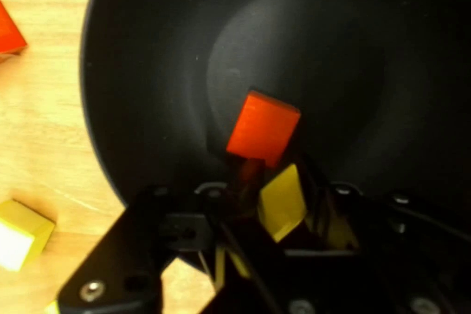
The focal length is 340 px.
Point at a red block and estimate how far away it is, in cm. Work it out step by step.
Pixel: (268, 117)
Opposite edges: (237, 119), (288, 140)
Span in pixels = sqrt((288 - 237)^2 + (140 - 119)^2) = 55 px
Actual span: about 2.8 cm
Distance from the camera = focal length * actual span / span in pixels = 340 * 2.8 / 55 = 17.3 cm
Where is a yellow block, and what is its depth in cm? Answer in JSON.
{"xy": [12, 231], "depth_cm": 19.9}
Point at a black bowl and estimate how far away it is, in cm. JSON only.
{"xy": [377, 53], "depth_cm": 17.1}
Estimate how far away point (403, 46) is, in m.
0.167
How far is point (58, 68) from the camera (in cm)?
19.5
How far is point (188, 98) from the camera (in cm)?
17.7
